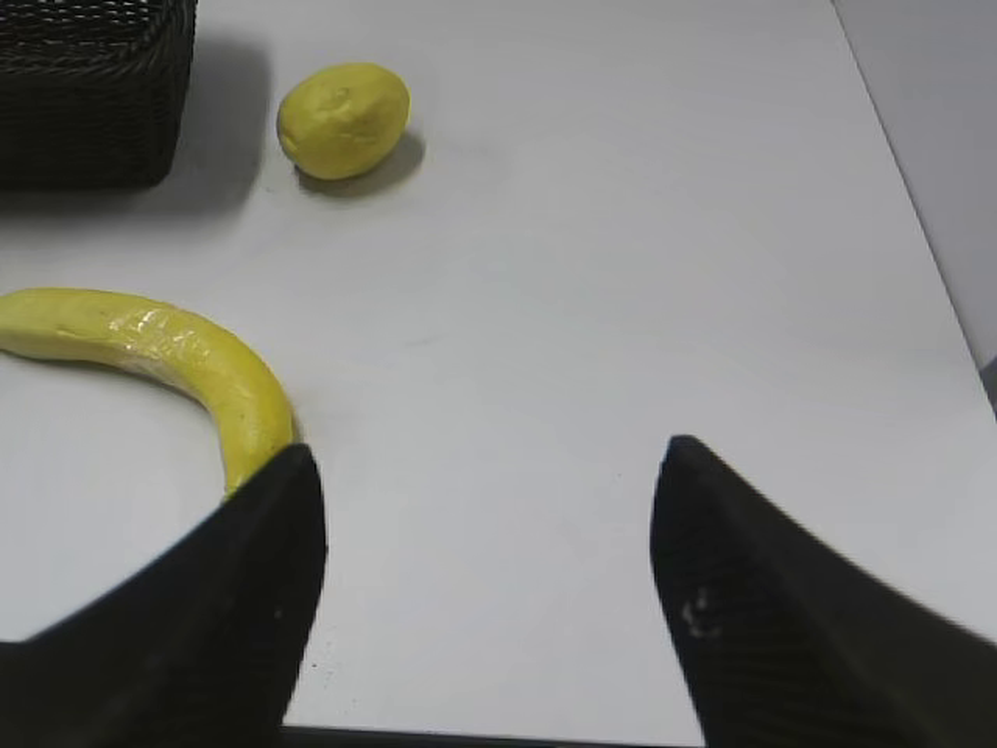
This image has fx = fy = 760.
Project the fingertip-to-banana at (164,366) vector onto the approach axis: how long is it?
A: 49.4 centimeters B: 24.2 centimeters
B
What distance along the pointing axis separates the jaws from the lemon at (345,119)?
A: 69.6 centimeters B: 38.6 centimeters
B
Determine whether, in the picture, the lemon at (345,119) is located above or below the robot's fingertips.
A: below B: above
B
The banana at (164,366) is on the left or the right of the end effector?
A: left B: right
A
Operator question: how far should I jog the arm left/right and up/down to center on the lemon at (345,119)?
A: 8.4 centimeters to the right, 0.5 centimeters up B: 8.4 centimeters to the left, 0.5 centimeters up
B
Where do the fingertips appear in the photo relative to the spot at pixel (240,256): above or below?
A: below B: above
A
